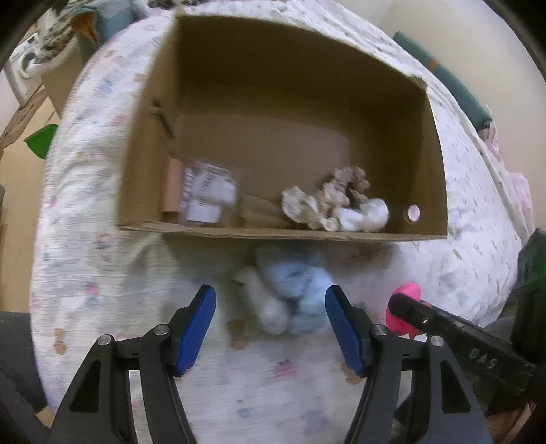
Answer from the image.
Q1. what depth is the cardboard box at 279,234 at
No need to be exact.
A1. 12 cm

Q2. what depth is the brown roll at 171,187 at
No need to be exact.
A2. 18 cm

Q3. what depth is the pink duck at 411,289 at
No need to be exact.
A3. 15 cm

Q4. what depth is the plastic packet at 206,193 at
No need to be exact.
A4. 18 cm

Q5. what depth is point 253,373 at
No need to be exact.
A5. 15 cm

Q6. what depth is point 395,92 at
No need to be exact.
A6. 18 cm

